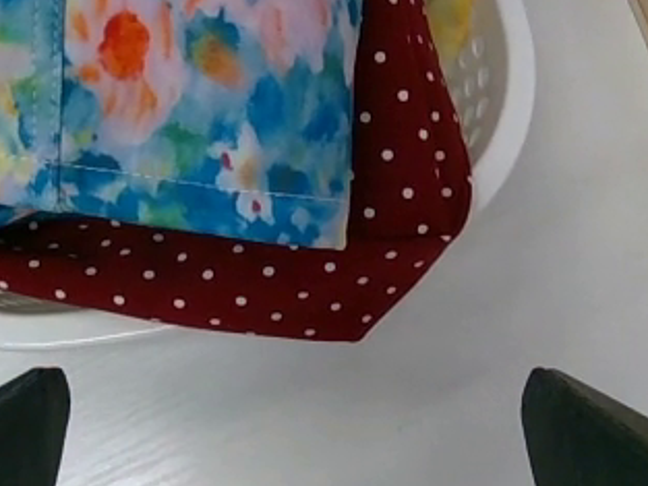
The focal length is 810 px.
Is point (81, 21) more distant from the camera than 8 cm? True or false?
true
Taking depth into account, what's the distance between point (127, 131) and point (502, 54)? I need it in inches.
I get 6 in.
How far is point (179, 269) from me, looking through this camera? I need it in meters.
I'd say 0.24 m.
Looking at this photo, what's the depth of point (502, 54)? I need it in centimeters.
Approximately 28 cm.
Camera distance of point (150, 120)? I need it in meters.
0.19 m, roughly.
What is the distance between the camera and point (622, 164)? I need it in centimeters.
That's 36 cm.
